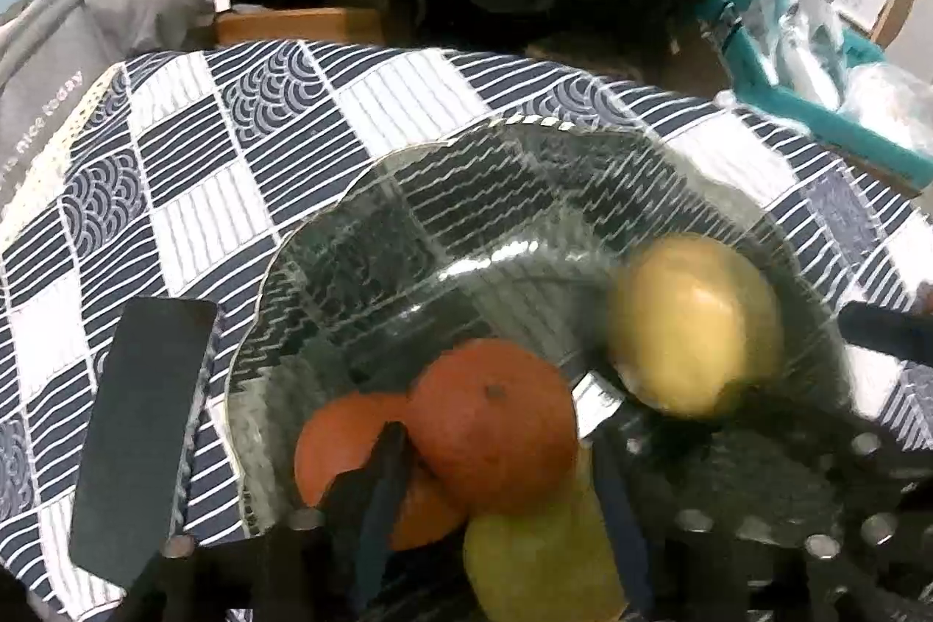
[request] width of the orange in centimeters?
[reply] I'd estimate 3.9 cm.
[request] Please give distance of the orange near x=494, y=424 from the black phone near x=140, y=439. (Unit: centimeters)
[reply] Best guess: 19.5 cm.
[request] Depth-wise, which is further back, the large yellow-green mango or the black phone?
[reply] That's the black phone.
